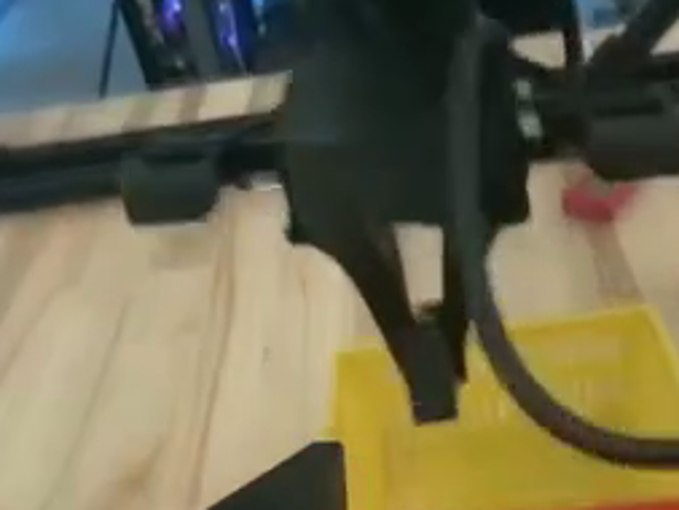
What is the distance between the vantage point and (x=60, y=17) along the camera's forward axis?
150.66 inches

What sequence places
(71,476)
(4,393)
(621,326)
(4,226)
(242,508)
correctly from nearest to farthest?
(242,508) → (621,326) → (71,476) → (4,393) → (4,226)

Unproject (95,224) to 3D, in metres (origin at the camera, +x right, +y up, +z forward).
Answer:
(-0.174, 0.021, 0.669)

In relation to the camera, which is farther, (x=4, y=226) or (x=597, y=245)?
(x=4, y=226)

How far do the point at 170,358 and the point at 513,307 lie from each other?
0.662ft

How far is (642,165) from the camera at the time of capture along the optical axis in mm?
256

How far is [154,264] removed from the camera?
608mm

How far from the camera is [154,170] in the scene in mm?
287

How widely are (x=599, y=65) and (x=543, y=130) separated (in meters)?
0.40

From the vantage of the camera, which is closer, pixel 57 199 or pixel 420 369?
pixel 420 369

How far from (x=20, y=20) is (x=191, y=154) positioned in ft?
12.82

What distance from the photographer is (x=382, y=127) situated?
8.75 inches

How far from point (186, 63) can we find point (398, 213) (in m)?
2.28

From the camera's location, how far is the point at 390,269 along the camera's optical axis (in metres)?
0.29

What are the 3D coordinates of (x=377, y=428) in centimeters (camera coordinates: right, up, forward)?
(1.9, -8.2, 40.8)

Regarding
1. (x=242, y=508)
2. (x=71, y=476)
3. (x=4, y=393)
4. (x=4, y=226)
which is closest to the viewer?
(x=242, y=508)

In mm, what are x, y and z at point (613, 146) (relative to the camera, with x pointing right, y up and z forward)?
(82, 33, 253)

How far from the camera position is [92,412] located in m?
0.50

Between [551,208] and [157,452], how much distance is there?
292 millimetres

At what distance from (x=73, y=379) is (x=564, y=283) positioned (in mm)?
291

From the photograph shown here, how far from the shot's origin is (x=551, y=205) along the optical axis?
57.4 centimetres

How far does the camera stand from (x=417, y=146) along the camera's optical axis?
22.4 cm

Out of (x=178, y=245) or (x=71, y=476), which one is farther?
(x=178, y=245)
